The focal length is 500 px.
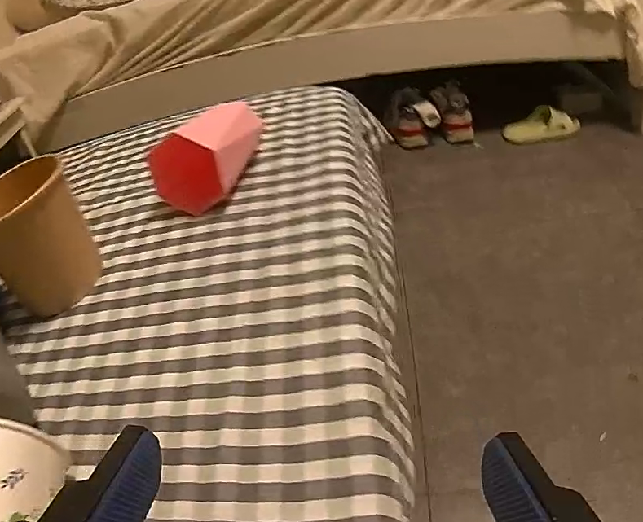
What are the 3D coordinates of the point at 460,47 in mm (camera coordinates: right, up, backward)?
(343, 539, -1148)

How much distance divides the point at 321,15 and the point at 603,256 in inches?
33.91

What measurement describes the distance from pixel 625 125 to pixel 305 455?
5.102ft

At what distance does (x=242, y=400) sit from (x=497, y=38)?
3.907ft

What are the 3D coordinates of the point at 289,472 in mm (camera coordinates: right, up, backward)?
(-14, -91, -202)

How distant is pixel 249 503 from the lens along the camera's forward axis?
0.635ft

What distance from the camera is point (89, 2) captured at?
1270mm

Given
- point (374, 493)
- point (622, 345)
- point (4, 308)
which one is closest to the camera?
point (374, 493)

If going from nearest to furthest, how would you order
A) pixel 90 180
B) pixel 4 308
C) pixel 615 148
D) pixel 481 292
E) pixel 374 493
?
pixel 374 493
pixel 4 308
pixel 90 180
pixel 481 292
pixel 615 148

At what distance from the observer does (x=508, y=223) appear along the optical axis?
3.528 feet

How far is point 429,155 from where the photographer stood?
1337 mm

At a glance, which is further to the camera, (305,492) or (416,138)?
(416,138)

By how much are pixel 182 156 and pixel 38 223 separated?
112 mm

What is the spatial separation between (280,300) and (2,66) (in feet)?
4.682

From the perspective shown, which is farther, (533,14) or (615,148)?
(615,148)

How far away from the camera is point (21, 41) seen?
1229mm

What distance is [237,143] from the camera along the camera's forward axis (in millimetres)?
368

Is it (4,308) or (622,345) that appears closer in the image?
(4,308)

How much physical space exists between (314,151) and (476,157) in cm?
100.5

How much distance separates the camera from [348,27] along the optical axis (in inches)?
45.50

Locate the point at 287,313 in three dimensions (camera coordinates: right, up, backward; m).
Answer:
(-0.019, -0.029, -0.276)

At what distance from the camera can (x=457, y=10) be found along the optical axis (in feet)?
3.666

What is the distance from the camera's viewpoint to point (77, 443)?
233 mm
